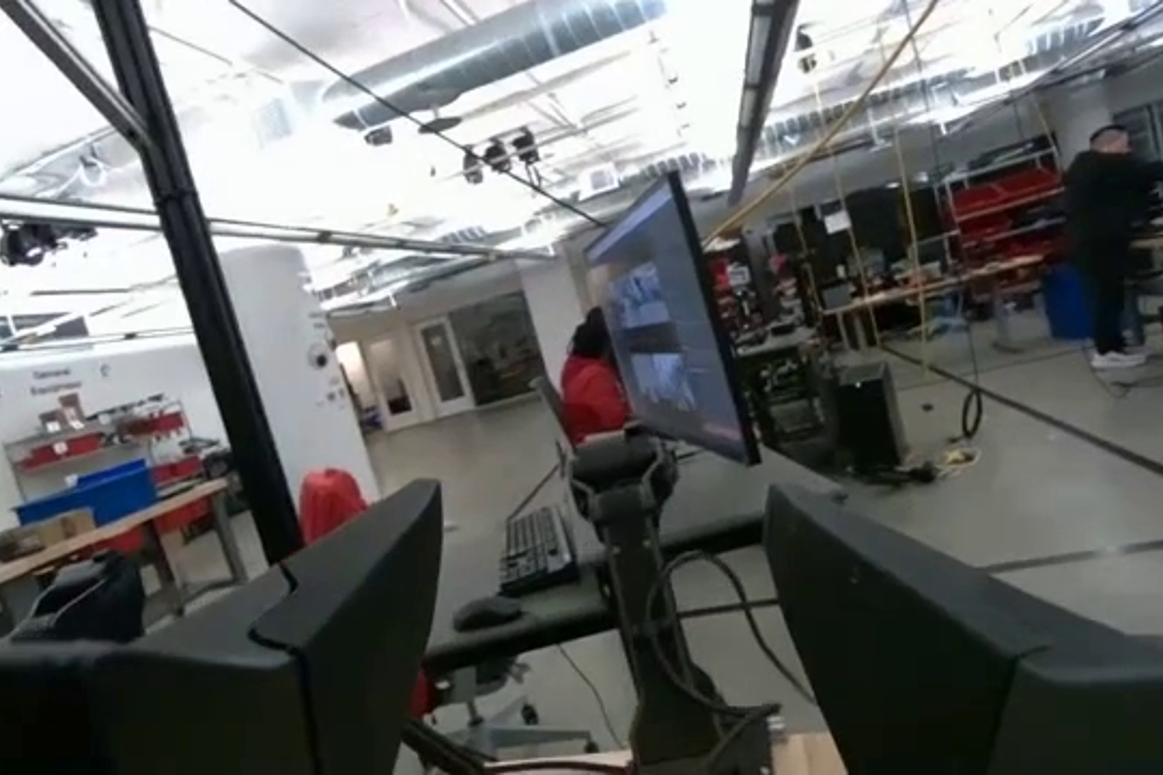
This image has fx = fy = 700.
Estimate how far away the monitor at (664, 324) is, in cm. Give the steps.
Real span ≈ 41.7 cm
Edges: (628, 212), (705, 447)
Span in pixels = √((705 − 628)² + (447 − 212)²) = 247 px
Distance from the camera = focal length × real span ÷ span in pixels = 700 × 41.7 ÷ 247 = 118.2 cm
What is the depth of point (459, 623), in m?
1.192
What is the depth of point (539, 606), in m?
1.208
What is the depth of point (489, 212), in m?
5.321
